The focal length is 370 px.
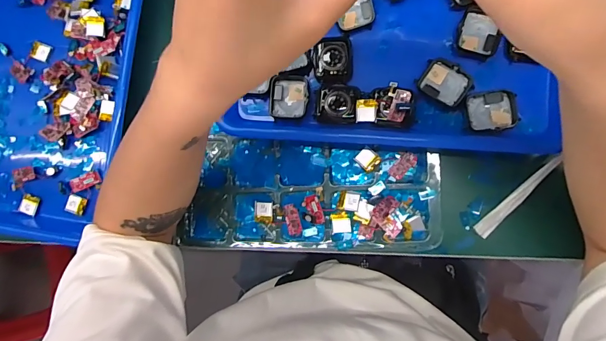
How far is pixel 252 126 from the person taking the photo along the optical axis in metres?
0.358

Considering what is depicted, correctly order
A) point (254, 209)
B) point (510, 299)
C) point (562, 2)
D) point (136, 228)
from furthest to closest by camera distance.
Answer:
point (510, 299) > point (254, 209) > point (136, 228) > point (562, 2)

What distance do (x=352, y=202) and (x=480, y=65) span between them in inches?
6.82

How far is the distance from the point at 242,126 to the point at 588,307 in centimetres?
30.9

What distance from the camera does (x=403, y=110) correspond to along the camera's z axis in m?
0.335

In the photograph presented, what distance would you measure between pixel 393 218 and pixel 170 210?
20.1 cm

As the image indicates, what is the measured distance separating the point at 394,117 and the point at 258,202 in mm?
154

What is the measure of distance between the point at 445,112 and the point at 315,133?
0.122m

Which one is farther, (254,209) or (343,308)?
(343,308)

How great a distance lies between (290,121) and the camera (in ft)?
1.180

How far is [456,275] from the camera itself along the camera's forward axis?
1.581ft

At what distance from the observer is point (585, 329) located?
0.843 ft

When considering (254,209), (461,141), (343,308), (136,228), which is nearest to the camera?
(136,228)

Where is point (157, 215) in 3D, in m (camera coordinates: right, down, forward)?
(-0.118, 0.036, 0.300)

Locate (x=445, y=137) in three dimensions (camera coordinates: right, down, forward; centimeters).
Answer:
(13.2, -3.1, 34.5)

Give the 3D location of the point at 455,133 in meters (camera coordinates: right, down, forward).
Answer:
(0.141, -0.034, 0.343)

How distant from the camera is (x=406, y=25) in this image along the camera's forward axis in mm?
353

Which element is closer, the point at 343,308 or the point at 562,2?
the point at 562,2

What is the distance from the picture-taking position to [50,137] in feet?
1.318

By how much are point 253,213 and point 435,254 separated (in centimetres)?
18.5

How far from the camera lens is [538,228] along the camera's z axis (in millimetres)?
331

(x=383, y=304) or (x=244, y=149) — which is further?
(x=383, y=304)

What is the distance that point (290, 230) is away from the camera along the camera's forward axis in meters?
0.370
